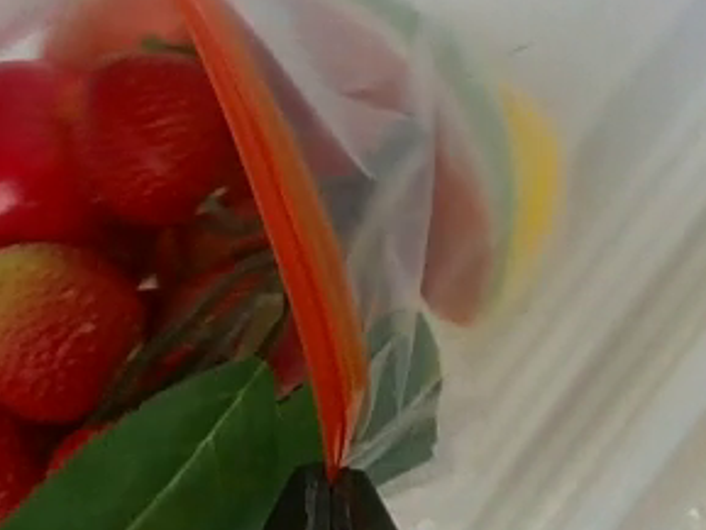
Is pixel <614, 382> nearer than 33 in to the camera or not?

yes

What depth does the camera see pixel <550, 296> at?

Close to 14.2 in.

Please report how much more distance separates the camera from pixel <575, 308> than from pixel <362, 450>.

About 8.2 in.

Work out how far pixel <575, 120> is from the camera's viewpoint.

That's 14.6 in.

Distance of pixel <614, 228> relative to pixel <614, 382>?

~2.3 in

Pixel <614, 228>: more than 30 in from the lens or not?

no

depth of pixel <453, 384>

It's about 14.1 in away.

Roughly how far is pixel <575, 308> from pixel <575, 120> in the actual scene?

That's roughly 2.8 in.

